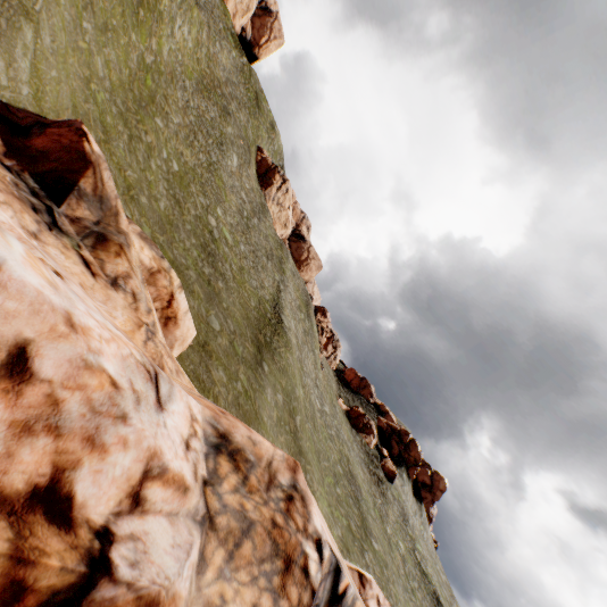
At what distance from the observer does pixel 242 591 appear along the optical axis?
517 cm

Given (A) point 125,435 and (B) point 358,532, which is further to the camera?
(B) point 358,532

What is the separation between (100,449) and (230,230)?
35129 mm

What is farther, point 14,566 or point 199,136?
point 199,136

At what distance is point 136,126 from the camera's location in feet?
81.1

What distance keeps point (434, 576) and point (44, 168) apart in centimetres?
6748

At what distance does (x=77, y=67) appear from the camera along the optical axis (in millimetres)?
17900

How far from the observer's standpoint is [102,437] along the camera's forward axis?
3.74m

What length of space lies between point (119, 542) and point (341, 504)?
33.3 m

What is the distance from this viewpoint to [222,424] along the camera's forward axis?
7.08 metres

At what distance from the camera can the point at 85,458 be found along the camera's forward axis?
3613 millimetres

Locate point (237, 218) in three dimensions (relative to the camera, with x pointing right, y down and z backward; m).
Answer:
(-7.78, -9.74, -41.24)

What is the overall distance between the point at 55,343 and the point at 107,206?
11208mm

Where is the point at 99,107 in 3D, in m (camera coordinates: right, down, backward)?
(-11.75, -11.25, -20.02)

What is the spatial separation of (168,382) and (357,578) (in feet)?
45.3

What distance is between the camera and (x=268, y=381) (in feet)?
91.9

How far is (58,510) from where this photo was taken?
3.46m

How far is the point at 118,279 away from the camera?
11.0 meters

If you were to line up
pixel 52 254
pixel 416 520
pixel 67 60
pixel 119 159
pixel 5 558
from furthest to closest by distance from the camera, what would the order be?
pixel 416 520 → pixel 119 159 → pixel 67 60 → pixel 52 254 → pixel 5 558

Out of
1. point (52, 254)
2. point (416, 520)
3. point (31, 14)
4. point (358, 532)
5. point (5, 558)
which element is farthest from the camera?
point (416, 520)

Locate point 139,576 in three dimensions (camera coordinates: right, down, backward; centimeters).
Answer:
(-165, 272, -354)

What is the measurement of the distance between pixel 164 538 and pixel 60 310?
2990 mm

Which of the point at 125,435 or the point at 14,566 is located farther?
the point at 125,435
